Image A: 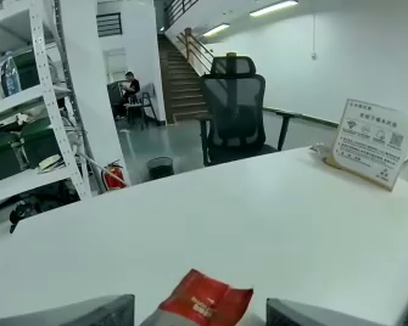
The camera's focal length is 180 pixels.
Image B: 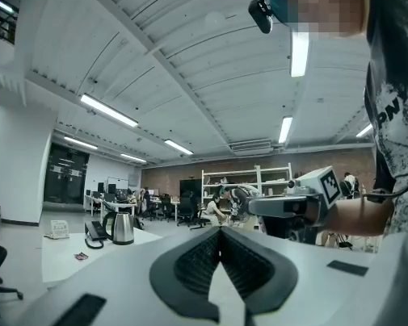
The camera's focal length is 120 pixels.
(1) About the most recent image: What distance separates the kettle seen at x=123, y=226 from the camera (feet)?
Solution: 2.3
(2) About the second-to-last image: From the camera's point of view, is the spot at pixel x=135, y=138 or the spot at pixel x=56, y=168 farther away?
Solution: spot at pixel x=135, y=138
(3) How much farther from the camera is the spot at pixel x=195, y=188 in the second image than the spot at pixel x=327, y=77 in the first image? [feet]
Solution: 5.6
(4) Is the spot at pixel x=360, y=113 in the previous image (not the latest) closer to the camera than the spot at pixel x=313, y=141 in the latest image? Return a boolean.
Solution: true
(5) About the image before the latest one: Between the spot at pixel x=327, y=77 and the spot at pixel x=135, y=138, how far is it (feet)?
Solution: 11.9
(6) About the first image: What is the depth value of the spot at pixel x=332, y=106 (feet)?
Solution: 10.2
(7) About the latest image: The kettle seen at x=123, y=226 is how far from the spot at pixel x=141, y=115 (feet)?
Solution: 9.1
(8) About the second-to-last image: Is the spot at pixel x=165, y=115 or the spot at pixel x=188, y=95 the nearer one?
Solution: spot at pixel x=165, y=115
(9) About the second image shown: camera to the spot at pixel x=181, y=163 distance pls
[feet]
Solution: 17.0
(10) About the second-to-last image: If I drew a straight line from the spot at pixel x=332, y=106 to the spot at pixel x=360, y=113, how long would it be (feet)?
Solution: 12.3
